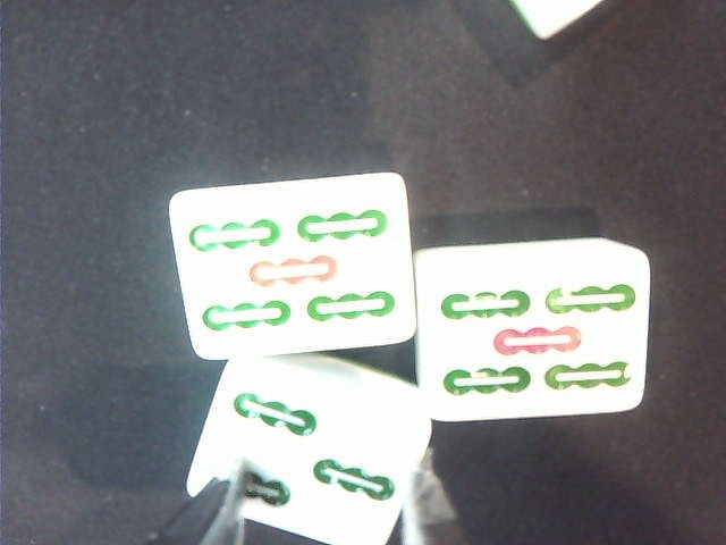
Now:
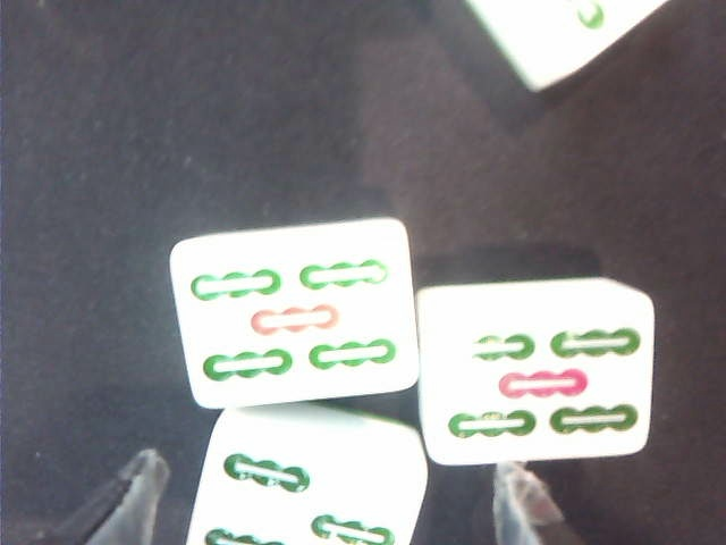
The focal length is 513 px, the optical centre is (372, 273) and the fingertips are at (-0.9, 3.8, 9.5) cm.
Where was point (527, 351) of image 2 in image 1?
[522, 307]
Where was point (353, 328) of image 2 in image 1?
[351, 280]
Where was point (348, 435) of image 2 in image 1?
[348, 384]
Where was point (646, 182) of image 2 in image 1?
[649, 138]
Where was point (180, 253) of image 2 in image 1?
[179, 200]
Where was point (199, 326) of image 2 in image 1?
[198, 277]
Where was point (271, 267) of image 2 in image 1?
[269, 218]
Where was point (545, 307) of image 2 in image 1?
[541, 263]
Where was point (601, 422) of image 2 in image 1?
[596, 379]
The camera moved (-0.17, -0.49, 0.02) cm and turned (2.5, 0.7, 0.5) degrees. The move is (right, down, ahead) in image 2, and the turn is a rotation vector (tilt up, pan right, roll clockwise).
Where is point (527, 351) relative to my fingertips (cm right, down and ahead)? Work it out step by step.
Match in image 1: (522, 307)
Lens distortion: small
With the camera's turn undone = (522, 307) rotated by (-2.5, -0.7, -0.5) degrees = (516, 328)
Shift in y = 328 - 351 = -23 px
Pixels from centre = 328 - 273 = 55 px
Depth = (focal length * move down - pixels from centre * move ahead) / shift = (513 * (-0.49) - 55 * 0.02) / (-23) = (-251.37 - 1.1) / (-23) = -252.47 / (-23) = 11.0 cm
Right of the camera = (x - centre x) * depth / focal length = (527 - 372) * 11.0 / 513 = 3.3 cm
Down from the camera = (y - centre y) * depth / focal length = (351 - 273) * 11.0 / 513 = 1.7 cm
Offset = (right, down, depth) - fingertips = (3.3, 1.7, 11.0) - (-0.9, 3.8, 9.5) = (4.2, -2.1, 1.5) cm
Is that point where the fingertips would close? no
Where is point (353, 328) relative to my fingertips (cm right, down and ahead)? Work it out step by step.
Match in image 1: (351, 280)
Lens distortion: small
With the camera's turn undone = (351, 280) rotated by (-2.5, -0.7, -0.5) degrees = (345, 303)
Shift in y = 303 - 328 = -25 px
Pixels from centre = 303 - 273 = 30 px
Depth = (focal length * move down - pixels from centre * move ahead) / shift = (513 * (-0.49) - 30 * 0.02) / (-25) = (-251.37 - 0.6) / (-25) = -251.97 / (-25) = 10.1 cm
Right of the camera = (x - centre x) * depth / focal length = (353 - 372) * 10.1 / 513 = -0.4 cm
Down from the camera = (y - centre y) * depth / focal length = (328 - 273) * 10.1 / 513 = 1.1 cm
Offset = (right, down, depth) - fingertips = (-0.4, 1.1, 10.1) - (-0.9, 3.8, 9.5) = (0.5, -2.7, 0.6) cm
Is that point where the fingertips would close? no
